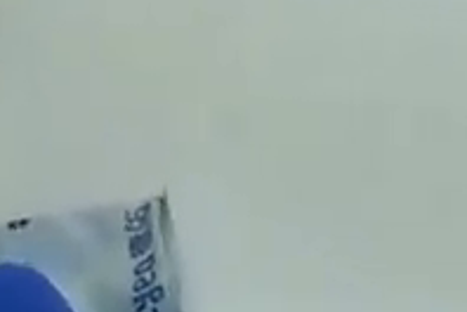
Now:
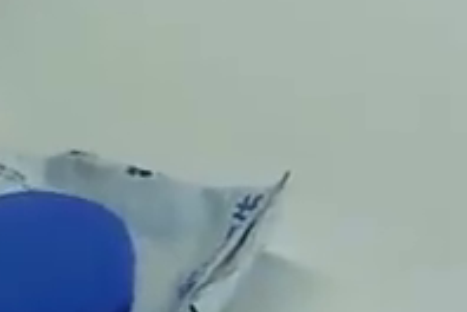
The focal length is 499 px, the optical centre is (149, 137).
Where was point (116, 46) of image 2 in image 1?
[92, 80]
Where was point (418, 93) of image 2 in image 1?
[379, 123]
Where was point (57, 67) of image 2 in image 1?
[36, 101]
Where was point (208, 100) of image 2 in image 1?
[179, 134]
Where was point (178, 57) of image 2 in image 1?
[150, 92]
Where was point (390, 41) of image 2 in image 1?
[354, 73]
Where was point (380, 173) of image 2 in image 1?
[341, 202]
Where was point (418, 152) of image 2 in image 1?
[378, 181]
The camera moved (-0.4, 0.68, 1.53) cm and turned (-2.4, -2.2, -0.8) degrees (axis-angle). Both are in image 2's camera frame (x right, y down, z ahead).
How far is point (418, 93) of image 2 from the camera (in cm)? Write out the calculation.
Same point in image 1: (379, 123)
Lens distortion: too large to triangulate
Depth by eye ~ 23.2 cm
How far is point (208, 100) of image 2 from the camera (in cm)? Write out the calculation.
Same point in image 1: (179, 134)
Lens distortion: small
Corrected for the turn = (179, 134) rotated by (2.4, 2.2, 0.8) degrees = (199, 114)
Shift in y = 114 - 100 = 14 px
Pixels from centre = 114 - 137 = -23 px
Depth = (focal length * move down - pixels from centre * move ahead) / shift = (499 * 0.68 - (-23) * 1.53) / 14 = (339.32 - (-35.19)) / 14 = 374.51 / 14 = 26.8 cm
